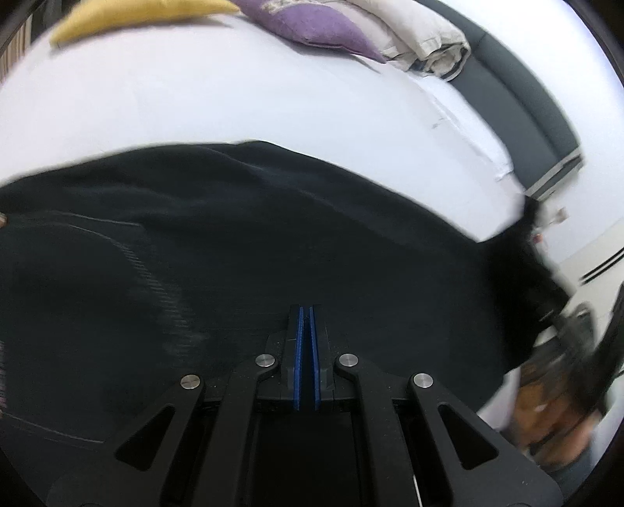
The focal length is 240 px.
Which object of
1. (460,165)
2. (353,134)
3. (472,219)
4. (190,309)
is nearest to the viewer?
(190,309)

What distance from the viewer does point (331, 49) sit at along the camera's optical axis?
1.693ft

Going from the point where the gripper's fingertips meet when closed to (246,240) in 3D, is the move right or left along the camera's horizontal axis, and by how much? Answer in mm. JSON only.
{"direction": "left", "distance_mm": 35}

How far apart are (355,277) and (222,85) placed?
0.257 m

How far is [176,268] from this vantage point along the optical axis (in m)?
0.116

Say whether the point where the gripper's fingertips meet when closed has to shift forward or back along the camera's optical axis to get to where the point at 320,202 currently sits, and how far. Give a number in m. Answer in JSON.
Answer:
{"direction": "forward", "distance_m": 0.036}

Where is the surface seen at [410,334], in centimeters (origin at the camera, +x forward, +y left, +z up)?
(14.4, -6.9, -5.3)

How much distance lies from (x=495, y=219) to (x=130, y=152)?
2.145 ft

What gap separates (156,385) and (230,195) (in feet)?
0.385

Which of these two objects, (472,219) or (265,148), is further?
(472,219)

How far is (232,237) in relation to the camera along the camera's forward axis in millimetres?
134

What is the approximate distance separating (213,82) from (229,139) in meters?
0.117

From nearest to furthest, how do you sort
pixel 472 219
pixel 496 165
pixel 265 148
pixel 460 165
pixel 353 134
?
1. pixel 265 148
2. pixel 353 134
3. pixel 472 219
4. pixel 460 165
5. pixel 496 165

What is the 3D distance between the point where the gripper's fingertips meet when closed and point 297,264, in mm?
31

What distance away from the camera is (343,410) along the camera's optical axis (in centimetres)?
6.4

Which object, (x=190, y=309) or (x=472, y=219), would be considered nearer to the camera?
(x=190, y=309)

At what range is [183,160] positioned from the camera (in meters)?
0.141

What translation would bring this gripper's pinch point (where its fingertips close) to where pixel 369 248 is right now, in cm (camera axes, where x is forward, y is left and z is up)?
(3.2, -4.3, 3.9)

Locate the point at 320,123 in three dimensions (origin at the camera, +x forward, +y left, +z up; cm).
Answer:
(25.5, -1.6, 15.4)

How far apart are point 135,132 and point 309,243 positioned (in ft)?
0.573

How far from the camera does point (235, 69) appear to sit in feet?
0.818

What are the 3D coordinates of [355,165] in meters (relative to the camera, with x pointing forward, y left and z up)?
(0.243, -0.052, 0.095)

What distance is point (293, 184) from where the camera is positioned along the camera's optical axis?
16.8 cm

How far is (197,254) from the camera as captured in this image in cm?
12.3

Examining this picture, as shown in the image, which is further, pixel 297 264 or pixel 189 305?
pixel 297 264

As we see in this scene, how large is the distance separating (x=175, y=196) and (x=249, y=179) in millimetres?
51

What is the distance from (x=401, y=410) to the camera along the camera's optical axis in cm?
6.1
